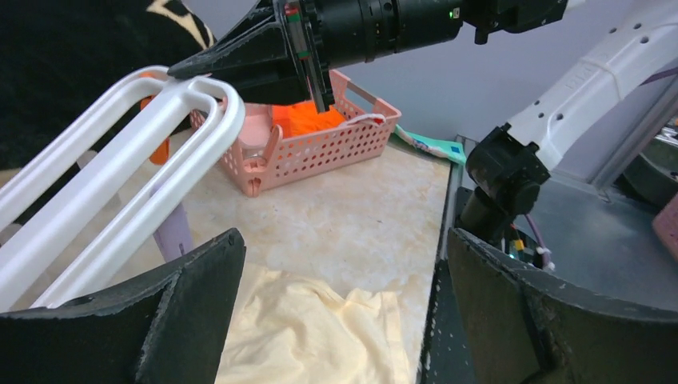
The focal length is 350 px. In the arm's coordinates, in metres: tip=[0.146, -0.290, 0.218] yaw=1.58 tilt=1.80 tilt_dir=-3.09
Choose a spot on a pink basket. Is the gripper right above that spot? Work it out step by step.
Pink basket: at (295, 158)
Spot straight below the gripper: below the picture
Offset right in the picture ≈ -0.041 m
Offset up in the picture ≈ 0.299 m
Picture right, in the arm's axes = (cos(yaw), sin(yaw)) = (cos(1.58), sin(1.58)) = (-0.009, 1.000)
Picture up, in the arm's axes = (-sin(yaw), cos(yaw)) = (-1.000, -0.009)
Move = offset right × picture right + offset up × picture up = -0.041 × (-0.009, 1.000) + 0.299 × (-1.000, -0.009) = (-0.299, -0.044) m
New position = tip + move = (0.146, -0.290) + (-0.299, -0.044) = (-0.153, -0.334) m
Length of the move = √((-0.299)² + (-0.044)²) = 0.302 m
Lined up (within 0.02 m)? 0.302 ≥ 0.02, so no
